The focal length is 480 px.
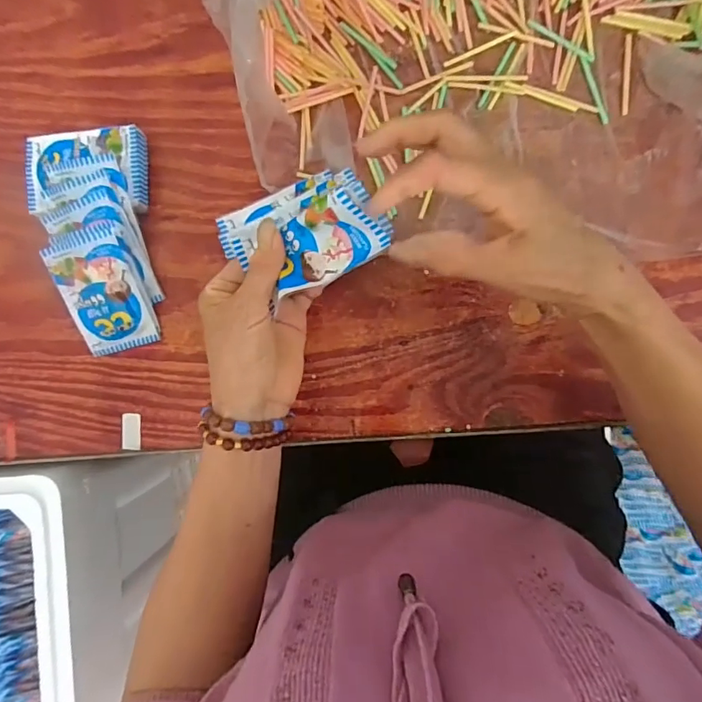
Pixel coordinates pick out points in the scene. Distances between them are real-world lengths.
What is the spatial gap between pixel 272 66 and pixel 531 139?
0.223 metres

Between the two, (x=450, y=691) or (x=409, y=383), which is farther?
(x=409, y=383)

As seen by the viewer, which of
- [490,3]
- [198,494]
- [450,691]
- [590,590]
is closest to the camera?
[450,691]

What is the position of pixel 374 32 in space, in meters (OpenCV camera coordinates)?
(0.019, -0.271, 0.397)

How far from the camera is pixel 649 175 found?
38.2cm

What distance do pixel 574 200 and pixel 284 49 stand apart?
269mm

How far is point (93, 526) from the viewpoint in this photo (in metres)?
0.464

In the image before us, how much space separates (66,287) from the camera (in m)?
0.398

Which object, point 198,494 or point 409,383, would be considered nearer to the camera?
point 198,494

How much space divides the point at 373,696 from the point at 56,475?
354 mm

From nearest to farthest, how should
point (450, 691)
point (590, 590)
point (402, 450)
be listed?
point (450, 691)
point (590, 590)
point (402, 450)

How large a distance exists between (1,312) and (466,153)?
0.433 metres

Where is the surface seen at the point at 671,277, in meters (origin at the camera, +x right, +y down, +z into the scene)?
(0.251, -0.059, 0.395)

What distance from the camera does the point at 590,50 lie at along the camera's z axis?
38.9 centimetres

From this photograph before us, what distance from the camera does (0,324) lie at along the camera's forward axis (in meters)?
0.431

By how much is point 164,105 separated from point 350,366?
0.291 metres

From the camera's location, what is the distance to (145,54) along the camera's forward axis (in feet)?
1.374

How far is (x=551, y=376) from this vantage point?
40.3 cm

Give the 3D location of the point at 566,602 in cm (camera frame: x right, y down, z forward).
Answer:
(9.8, 11.5, 23.8)

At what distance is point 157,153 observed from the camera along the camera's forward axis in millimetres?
413

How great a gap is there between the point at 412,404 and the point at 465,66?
11.21 inches

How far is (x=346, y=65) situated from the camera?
0.400 metres
